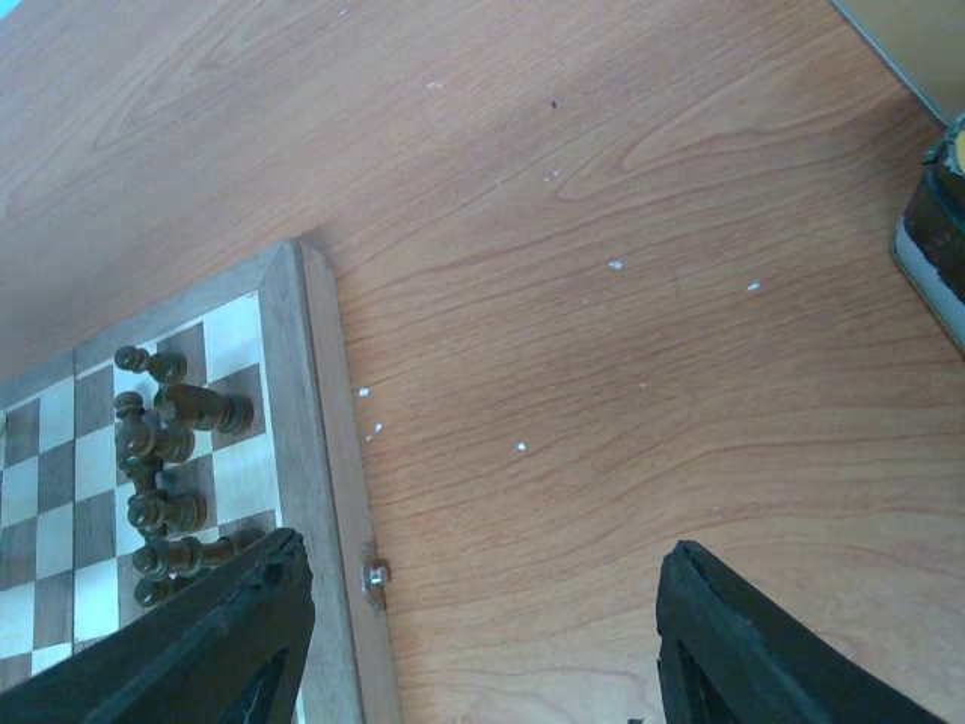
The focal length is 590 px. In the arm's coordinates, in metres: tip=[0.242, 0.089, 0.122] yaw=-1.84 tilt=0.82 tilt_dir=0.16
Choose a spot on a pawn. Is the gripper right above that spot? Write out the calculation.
Pawn: at (166, 365)
Spot straight below the gripper: (633, 533)
Gap right in the image ≈ -0.190 m
Gap up in the image ≈ 0.069 m
Image right, in the arm's axes = (cos(yaw), sin(yaw)) = (cos(-1.84), sin(-1.84)) = (-0.266, -0.964)
Image up, in the arm's axes = (-sin(yaw), cos(yaw)) = (0.964, -0.266)
Move = gap right × image right + gap up × image up = -0.190 × (-0.266, -0.964) + 0.069 × (0.964, -0.266) = (0.117, 0.165) m
New position = tip + move = (0.242, 0.089) + (0.117, 0.165) = (0.359, 0.254) m
Length of the move = √(0.117² + 0.165²) = 0.202 m
Lined up (within 0.02 m)? 0.202 ≥ 0.02, so no
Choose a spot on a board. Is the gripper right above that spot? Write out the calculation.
Board: at (257, 331)
Spot straight below the gripper: (633, 533)
Gap right in the image ≈ -0.148 m
Gap up in the image ≈ 0.082 m
Image right, in the arm's axes = (cos(yaw), sin(yaw)) = (cos(-1.84), sin(-1.84)) = (-0.266, -0.964)
Image up, in the arm's axes = (-sin(yaw), cos(yaw)) = (0.964, -0.266)
Move = gap right × image right + gap up × image up = -0.148 × (-0.266, -0.964) + 0.082 × (0.964, -0.266) = (0.118, 0.121) m
New position = tip + move = (0.242, 0.089) + (0.118, 0.121) = (0.360, 0.210) m
Length of the move = √(0.118² + 0.121²) = 0.169 m
Lined up (within 0.02 m)? 0.169 ≥ 0.02, so no
